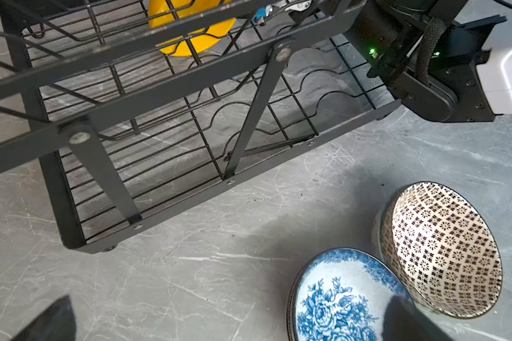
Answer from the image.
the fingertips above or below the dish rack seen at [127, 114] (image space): Below.
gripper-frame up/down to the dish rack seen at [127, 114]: 0.03 m up.
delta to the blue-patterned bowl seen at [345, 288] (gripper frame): 0.12 m to the right, 0.18 m down, 0.16 m forward.
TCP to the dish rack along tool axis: 0.07 m.
